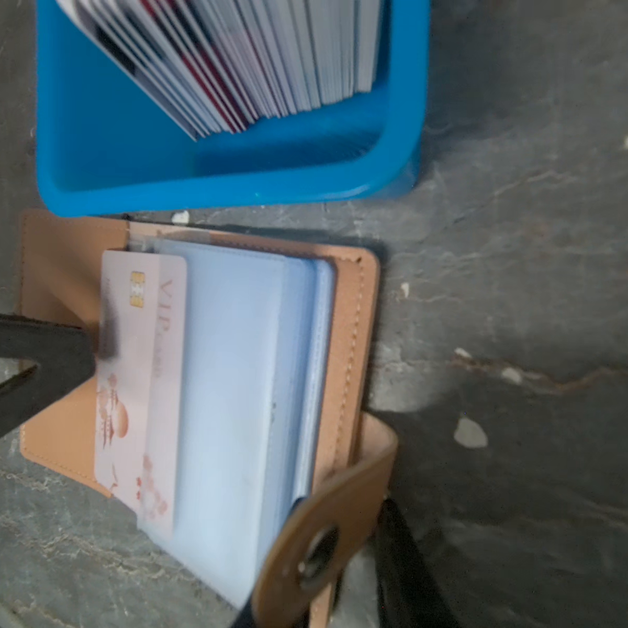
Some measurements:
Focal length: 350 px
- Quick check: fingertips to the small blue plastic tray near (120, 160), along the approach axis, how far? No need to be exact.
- roughly 4 cm
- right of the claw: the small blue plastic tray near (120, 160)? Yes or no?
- no
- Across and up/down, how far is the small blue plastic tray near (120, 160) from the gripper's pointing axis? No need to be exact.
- 6 cm left, 8 cm up
